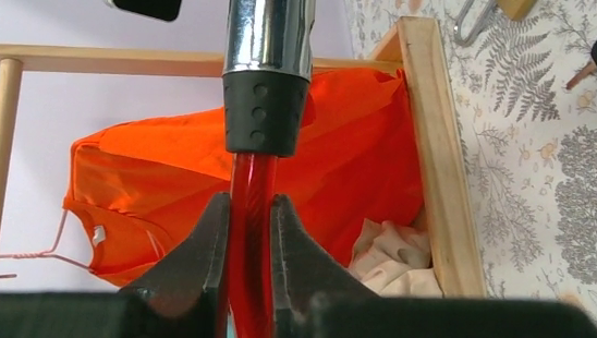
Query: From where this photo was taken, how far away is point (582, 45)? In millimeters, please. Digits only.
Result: 414
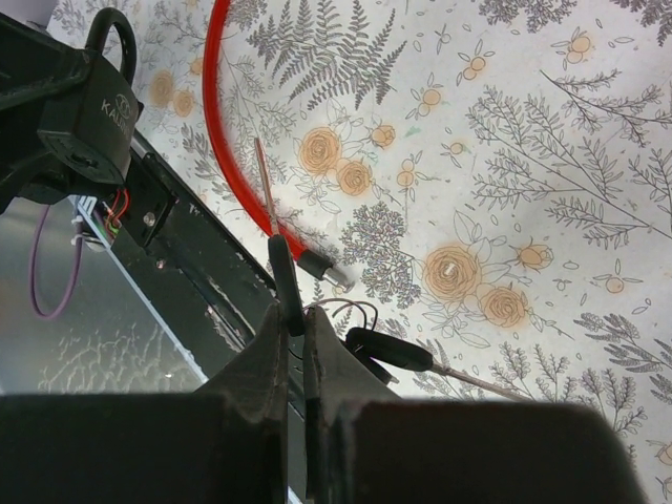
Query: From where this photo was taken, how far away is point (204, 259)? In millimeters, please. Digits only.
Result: 441
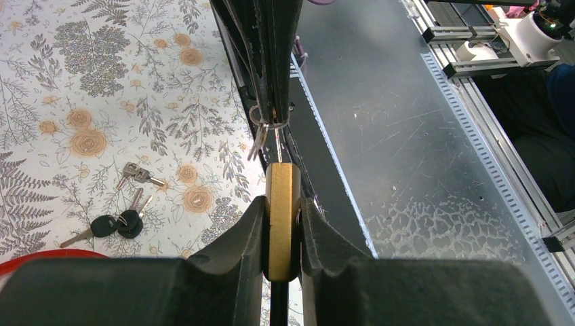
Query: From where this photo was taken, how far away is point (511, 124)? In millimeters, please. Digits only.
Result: 800
